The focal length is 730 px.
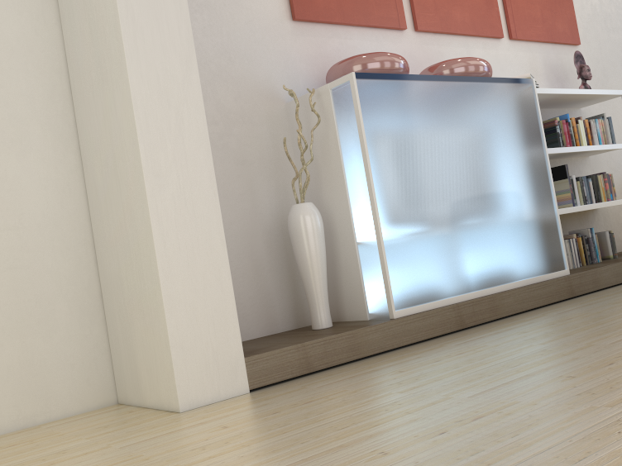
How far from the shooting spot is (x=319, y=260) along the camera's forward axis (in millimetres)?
4145

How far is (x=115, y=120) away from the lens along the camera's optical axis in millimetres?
3441

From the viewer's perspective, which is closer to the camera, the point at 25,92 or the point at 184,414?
the point at 184,414

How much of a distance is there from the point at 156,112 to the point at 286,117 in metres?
1.41

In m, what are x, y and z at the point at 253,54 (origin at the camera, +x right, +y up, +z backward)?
(-0.35, 1.10, -4.53)

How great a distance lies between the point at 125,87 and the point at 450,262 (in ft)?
6.95

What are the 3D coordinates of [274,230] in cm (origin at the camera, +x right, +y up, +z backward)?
(-22, 1, -446)

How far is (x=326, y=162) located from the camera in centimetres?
436

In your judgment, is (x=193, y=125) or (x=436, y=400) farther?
(x=193, y=125)

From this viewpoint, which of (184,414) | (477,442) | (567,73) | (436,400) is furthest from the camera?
(567,73)

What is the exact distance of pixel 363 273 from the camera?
421 centimetres

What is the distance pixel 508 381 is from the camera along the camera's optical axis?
2672mm

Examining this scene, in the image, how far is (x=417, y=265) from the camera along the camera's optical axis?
13.7 ft

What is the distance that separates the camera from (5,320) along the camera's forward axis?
3.55 metres

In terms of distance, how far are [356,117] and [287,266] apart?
1.02 metres

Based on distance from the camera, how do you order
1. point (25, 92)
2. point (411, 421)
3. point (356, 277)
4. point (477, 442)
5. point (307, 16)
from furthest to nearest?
point (307, 16)
point (356, 277)
point (25, 92)
point (411, 421)
point (477, 442)

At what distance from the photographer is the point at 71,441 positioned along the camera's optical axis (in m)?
3.01

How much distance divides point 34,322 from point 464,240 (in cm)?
244

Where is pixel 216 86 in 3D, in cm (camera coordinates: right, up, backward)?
(-56, 87, -435)

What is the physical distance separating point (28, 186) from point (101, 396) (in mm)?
1106

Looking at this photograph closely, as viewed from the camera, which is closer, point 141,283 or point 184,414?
point 184,414

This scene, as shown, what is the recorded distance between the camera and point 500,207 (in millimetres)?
4672

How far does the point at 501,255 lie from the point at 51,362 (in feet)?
8.85
